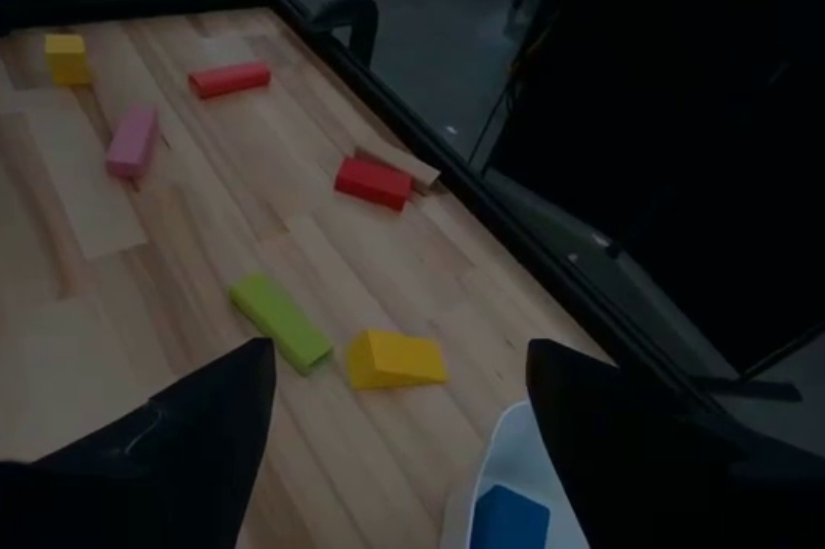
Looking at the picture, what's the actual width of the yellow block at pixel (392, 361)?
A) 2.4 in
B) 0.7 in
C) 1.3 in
C) 1.3 in
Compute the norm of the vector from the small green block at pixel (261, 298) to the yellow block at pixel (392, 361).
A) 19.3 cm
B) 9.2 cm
B) 9.2 cm
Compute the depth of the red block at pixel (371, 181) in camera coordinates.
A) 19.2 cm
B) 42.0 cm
B) 42.0 cm
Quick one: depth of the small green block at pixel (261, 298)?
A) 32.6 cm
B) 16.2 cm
A) 32.6 cm
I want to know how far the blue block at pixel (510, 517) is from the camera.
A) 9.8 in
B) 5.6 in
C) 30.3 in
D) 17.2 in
A) 9.8 in
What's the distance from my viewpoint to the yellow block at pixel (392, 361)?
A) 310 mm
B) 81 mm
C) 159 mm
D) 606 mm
A) 310 mm
